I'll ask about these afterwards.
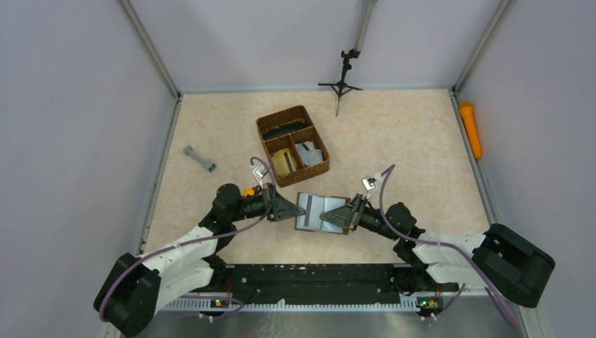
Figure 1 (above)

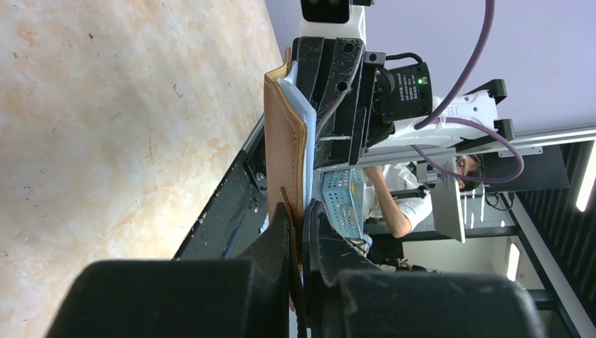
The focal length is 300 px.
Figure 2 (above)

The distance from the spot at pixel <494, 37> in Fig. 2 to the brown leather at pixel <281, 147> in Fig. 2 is 71.9 centimeters.
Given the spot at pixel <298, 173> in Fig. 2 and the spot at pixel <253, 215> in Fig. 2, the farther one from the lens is the spot at pixel <253, 215> in Fig. 2.
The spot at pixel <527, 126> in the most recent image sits 76.2 centimeters from the camera.
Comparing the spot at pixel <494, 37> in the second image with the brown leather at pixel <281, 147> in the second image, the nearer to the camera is the brown leather at pixel <281, 147> in the second image.
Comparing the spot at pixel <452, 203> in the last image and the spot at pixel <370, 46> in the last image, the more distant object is the spot at pixel <452, 203> in the last image.
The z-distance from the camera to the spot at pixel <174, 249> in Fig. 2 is 30.2 centimeters.
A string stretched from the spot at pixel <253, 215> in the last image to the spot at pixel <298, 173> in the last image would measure 35.8 centimeters.
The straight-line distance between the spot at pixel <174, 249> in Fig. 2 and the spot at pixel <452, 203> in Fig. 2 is 99.4 centimeters.
